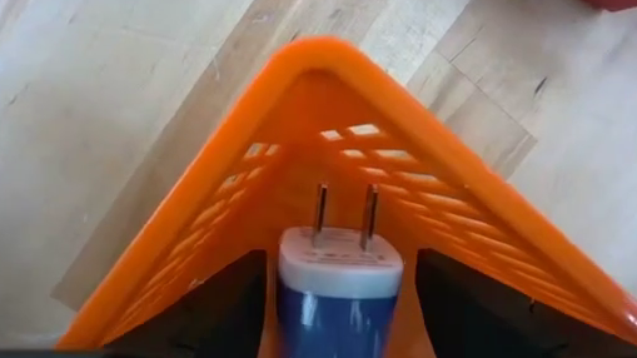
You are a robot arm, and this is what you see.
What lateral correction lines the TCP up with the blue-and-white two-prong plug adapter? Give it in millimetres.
4 millimeters to the left
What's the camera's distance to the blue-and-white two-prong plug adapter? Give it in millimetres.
~78 millimeters
